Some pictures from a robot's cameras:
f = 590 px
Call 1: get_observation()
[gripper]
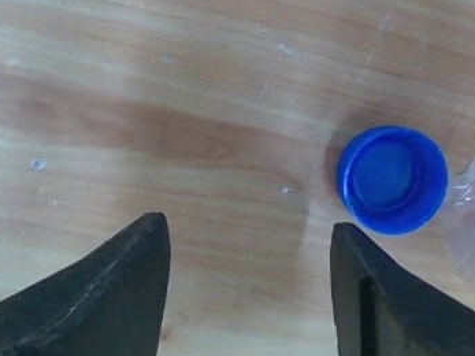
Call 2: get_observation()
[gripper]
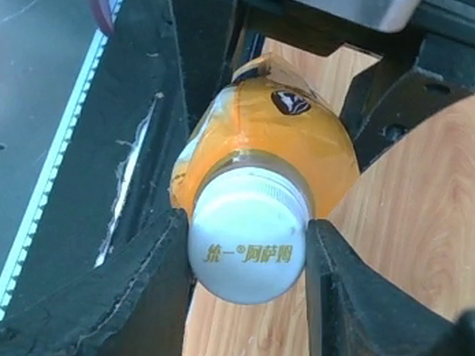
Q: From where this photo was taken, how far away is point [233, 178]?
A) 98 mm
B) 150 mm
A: B) 150 mm
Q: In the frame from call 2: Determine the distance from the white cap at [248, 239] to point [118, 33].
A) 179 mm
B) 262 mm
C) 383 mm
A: C) 383 mm
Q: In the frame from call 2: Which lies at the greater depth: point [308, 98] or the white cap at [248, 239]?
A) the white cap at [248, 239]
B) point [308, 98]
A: B) point [308, 98]
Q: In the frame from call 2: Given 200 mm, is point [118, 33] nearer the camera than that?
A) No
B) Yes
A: A) No
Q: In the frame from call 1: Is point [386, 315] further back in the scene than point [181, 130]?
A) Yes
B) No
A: B) No
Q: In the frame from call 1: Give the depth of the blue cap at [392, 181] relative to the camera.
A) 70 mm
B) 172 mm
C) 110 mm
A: B) 172 mm
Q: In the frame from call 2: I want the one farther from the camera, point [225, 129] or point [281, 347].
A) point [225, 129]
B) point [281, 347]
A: B) point [281, 347]
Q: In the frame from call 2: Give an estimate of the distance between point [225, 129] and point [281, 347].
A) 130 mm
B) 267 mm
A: B) 267 mm
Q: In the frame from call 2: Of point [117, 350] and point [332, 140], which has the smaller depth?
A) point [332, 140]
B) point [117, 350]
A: B) point [117, 350]
